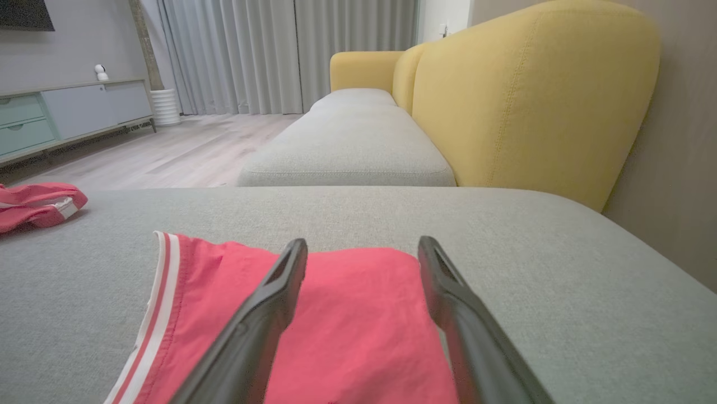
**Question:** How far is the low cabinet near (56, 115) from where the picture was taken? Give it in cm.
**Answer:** Approximately 178.8 cm

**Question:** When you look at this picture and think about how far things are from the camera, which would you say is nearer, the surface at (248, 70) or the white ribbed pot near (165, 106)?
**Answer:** The white ribbed pot near (165, 106)

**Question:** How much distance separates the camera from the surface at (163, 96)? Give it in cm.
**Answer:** Approximately 289.5 cm

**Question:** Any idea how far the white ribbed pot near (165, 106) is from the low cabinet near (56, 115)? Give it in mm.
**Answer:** Approximately 1269 mm

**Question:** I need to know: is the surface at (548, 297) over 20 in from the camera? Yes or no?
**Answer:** No

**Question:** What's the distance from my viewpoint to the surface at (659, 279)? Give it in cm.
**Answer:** Approximately 27.1 cm

